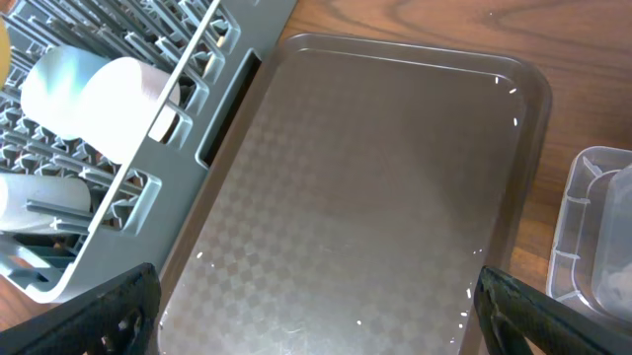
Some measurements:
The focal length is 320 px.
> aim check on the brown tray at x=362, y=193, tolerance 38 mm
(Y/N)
N
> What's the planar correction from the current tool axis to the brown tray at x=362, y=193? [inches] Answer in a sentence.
To center the brown tray at x=362, y=193 on the tool axis, the gripper moves 1.8 in to the right and 2.9 in down.
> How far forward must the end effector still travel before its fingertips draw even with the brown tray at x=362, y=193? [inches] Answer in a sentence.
The brown tray at x=362, y=193 lies ahead of the gripper tips, along the gripper axis, by 8.1 in.
